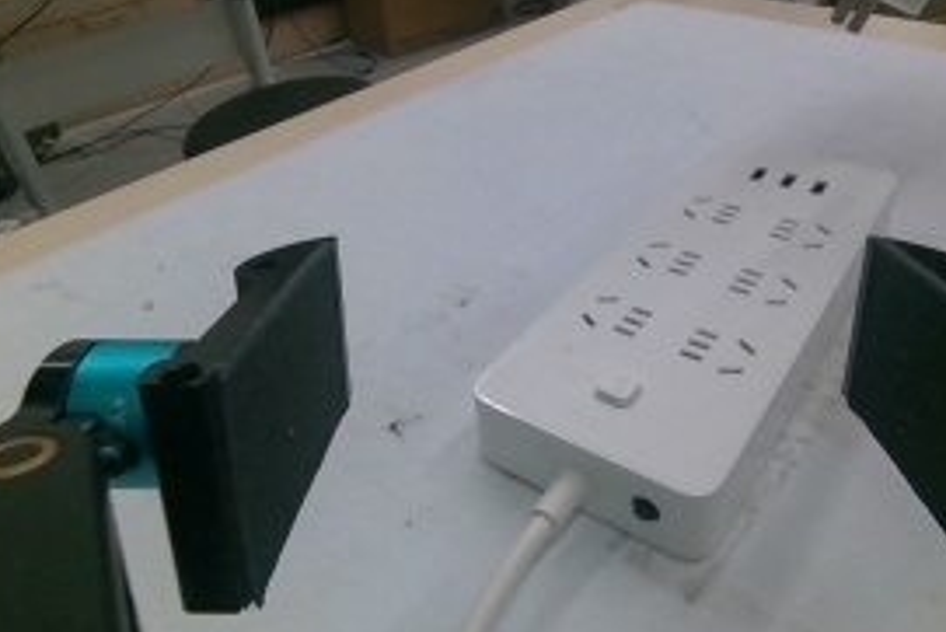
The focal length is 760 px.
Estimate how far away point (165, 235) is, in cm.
40.8
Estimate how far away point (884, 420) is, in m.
0.101
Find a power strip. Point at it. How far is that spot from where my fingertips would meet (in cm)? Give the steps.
Where the fingertips would meet: at (595, 329), depth: about 11.4 cm
Power strip: at (640, 392), depth: about 24.3 cm
Forward = object depth - fingertip depth = 24.3 - 11.4 = 12.9 cm
Right of the fingertips: about 2.5 cm
Down from the fingertips: about 2.9 cm
Distance = sqrt(forward^2 + right^2 + down^2) = sqrt(12.9^2 + 2.5^2 + 2.9^2) = 13.5 cm
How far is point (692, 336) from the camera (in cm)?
26.4
